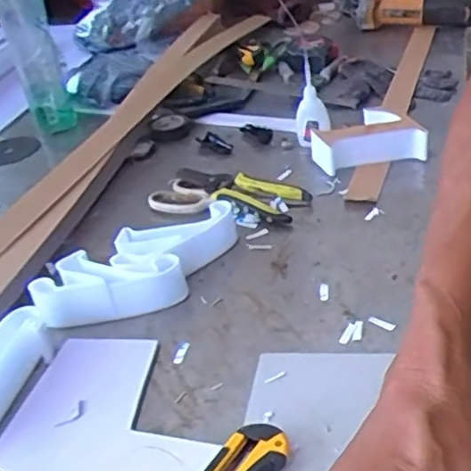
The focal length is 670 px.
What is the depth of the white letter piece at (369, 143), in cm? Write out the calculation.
Edges: (311, 155), (428, 138)
Actual size ≈ 14.8 cm
Size in pixels = √((428 − 311)² + (155 − 138)²) = 118 px
Depth = focal length × actual size / size in pixels = 670 × 14.8 / 118 = 84.0 cm
